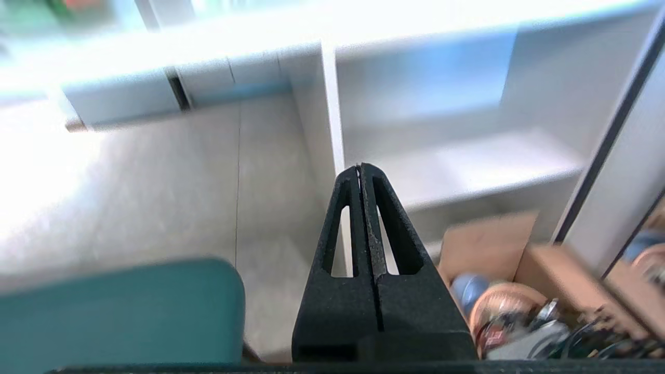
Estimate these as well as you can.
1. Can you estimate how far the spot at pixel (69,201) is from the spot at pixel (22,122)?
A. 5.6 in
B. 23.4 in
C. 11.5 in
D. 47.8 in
D
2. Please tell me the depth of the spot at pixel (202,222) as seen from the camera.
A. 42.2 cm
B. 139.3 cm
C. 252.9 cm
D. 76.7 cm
B
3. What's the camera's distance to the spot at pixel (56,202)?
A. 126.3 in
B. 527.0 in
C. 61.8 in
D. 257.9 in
C
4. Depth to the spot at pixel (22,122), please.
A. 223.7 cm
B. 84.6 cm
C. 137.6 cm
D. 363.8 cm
A
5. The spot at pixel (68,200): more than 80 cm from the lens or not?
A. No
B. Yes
B
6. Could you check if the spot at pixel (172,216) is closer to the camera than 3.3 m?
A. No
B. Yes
B
